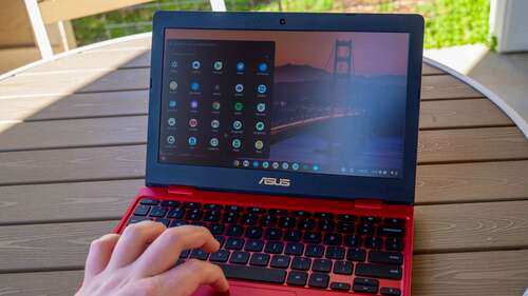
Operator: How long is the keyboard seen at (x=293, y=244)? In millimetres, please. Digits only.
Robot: 265
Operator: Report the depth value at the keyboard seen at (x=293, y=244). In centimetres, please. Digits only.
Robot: 91.3
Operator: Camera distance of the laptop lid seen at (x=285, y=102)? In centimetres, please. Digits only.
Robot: 98.9
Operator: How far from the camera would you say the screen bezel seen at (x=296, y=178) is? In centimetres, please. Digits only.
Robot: 98.0
